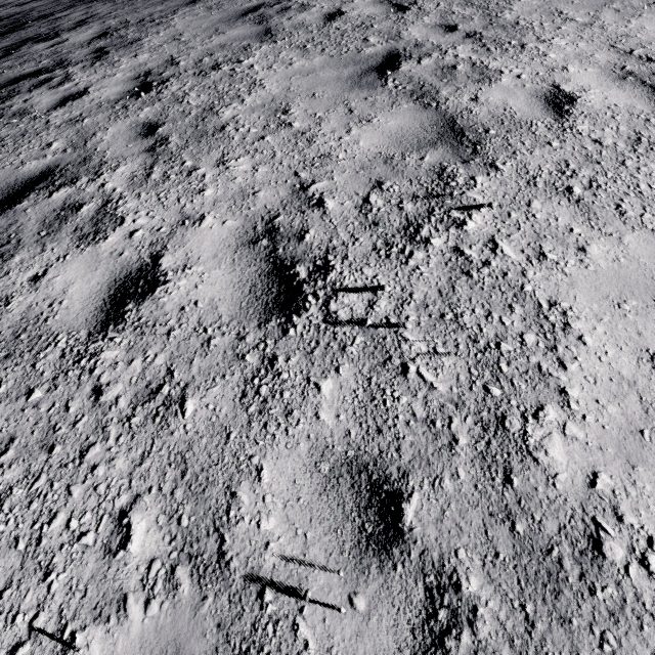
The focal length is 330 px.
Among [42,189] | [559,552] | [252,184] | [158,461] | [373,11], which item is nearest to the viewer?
[559,552]

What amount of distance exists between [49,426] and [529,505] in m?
2.34

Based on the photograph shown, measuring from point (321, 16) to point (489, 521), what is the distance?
23.1 feet

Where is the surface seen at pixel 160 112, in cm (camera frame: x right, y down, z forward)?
(-190, -245, 372)

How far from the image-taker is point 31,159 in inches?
133

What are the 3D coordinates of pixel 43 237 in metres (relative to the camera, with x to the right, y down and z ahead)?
(-2.23, -0.70, 2.57)

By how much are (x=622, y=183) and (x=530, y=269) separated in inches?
48.6

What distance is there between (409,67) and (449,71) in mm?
459

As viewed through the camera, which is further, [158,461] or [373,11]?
[373,11]

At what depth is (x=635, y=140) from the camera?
273 cm

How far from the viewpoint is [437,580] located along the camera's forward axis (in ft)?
4.14

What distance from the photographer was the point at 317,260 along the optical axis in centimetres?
223

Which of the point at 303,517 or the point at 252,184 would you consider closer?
the point at 303,517

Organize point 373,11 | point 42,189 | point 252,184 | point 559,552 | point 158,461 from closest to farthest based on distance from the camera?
1. point 559,552
2. point 158,461
3. point 252,184
4. point 42,189
5. point 373,11

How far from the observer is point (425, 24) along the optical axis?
181 inches

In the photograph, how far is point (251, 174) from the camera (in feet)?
9.34

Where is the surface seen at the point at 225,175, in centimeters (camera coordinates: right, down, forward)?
(-89, -133, 287)

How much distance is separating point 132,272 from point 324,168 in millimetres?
1744

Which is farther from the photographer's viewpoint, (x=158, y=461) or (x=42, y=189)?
(x=42, y=189)

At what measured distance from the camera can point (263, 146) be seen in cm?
308

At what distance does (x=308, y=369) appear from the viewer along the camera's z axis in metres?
1.79

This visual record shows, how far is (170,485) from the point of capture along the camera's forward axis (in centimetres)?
152

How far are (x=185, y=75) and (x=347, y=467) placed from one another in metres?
5.30
